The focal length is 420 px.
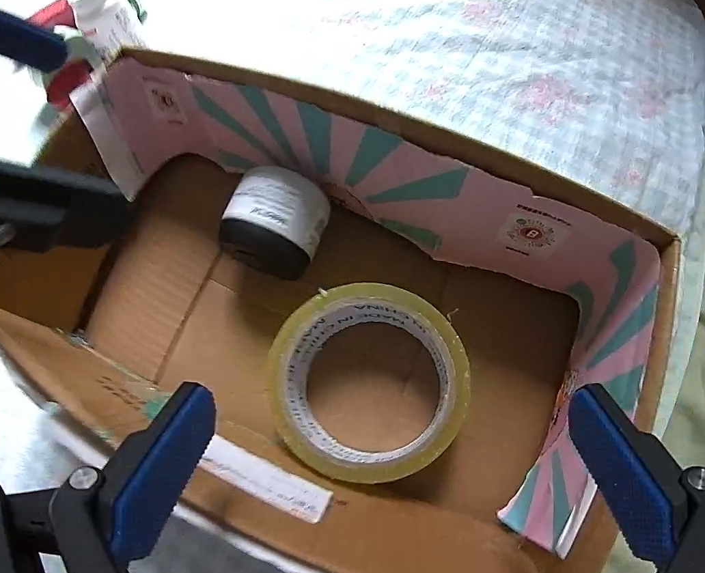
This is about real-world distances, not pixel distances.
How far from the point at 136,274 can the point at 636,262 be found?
28.8 cm

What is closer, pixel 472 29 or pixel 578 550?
pixel 578 550

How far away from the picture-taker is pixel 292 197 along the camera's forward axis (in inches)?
8.11

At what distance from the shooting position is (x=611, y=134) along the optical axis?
26.2 cm

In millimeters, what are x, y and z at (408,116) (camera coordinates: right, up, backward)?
(22, 69, -160)

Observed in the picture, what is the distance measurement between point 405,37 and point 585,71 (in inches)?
6.21

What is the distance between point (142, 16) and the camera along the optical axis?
340 millimetres

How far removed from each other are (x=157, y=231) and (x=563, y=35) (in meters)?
0.377

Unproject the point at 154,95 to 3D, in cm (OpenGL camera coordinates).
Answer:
(-12.7, 11.6, -22.1)

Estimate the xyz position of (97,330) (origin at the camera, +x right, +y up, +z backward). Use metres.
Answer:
(-0.173, -0.031, -0.245)

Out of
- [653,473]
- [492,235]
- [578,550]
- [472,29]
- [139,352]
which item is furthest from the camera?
[472,29]

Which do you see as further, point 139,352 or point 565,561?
point 139,352

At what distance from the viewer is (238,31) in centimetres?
31.6

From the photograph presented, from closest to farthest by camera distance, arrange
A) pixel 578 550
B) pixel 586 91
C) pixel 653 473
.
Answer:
1. pixel 653 473
2. pixel 578 550
3. pixel 586 91

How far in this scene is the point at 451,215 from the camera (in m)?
0.196

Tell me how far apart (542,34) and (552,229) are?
247 millimetres

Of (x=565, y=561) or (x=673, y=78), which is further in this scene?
(x=673, y=78)

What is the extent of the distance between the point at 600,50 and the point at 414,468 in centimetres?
37.7

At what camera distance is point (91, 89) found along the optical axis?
18.7 cm

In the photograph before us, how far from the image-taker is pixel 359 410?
0.731 feet

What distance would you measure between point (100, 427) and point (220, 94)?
0.165 metres

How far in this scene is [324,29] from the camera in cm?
30.7

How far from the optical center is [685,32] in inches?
11.72
